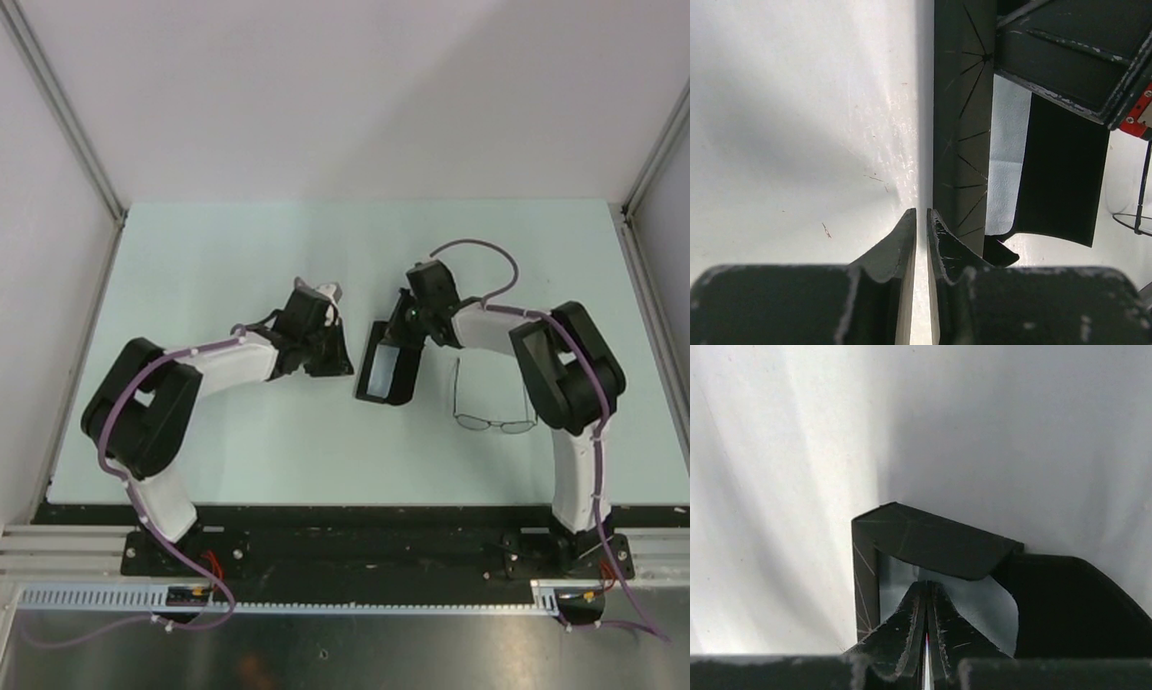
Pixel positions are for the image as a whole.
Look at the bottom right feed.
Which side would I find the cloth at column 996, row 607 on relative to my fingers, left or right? right
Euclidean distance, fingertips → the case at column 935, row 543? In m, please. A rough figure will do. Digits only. 0.03
